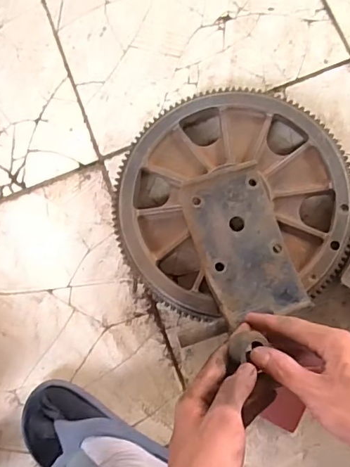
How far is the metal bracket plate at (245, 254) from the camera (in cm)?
57.8
